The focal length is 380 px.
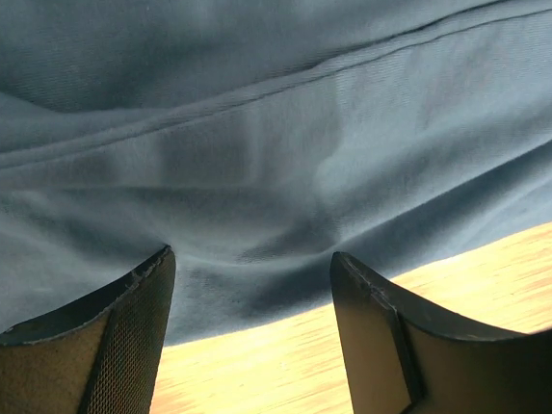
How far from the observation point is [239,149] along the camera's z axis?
0.129 m

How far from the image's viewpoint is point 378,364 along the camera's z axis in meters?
0.093

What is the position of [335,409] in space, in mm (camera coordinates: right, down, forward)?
(49, 166, 307)

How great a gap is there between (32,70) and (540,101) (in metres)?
0.185

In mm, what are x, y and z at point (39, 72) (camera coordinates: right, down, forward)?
(-70, -40, 108)

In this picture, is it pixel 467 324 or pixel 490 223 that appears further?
pixel 490 223

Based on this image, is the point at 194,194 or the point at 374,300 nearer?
the point at 374,300

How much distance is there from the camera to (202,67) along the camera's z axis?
0.383 feet

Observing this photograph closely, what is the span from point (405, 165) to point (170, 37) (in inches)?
4.00

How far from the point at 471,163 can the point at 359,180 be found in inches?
2.02

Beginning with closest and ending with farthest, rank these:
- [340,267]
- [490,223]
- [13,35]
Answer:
[13,35]
[340,267]
[490,223]

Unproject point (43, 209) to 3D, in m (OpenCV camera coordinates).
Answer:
(-0.082, 0.001, 0.130)

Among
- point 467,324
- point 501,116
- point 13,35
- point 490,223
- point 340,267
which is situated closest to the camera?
point 467,324

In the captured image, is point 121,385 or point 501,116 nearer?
point 121,385

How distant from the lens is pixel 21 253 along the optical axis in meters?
0.138

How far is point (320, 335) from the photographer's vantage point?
0.750 feet

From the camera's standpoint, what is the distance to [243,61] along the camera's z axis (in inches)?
4.68

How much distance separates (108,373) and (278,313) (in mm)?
111

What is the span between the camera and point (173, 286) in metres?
0.155

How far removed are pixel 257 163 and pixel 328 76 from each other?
0.037 metres

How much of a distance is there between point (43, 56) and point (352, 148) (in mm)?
104

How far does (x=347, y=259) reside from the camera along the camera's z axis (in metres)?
0.131

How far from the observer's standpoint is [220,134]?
125 millimetres
